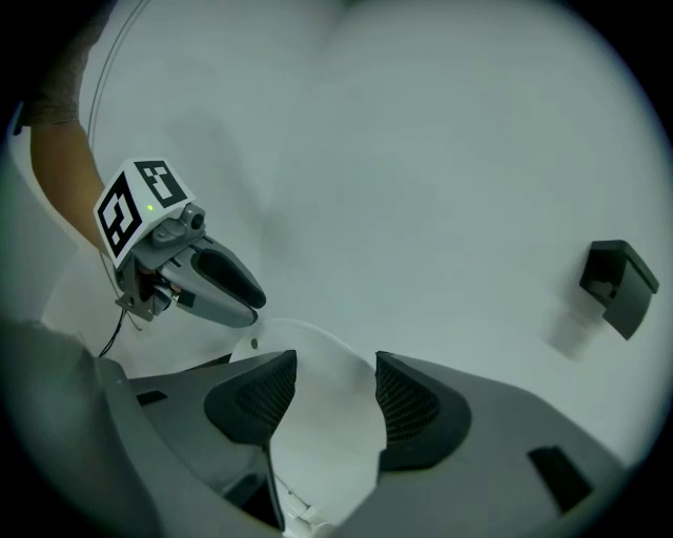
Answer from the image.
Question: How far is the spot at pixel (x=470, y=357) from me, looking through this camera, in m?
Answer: 0.278 metres.

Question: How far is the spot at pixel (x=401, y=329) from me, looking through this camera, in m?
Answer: 0.382 metres.

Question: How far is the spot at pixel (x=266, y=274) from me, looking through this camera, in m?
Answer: 0.752 metres.

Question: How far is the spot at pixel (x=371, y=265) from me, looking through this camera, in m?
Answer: 0.415 metres.

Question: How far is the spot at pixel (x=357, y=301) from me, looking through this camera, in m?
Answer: 0.456 metres.

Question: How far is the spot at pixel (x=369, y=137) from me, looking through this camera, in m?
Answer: 0.363 metres.

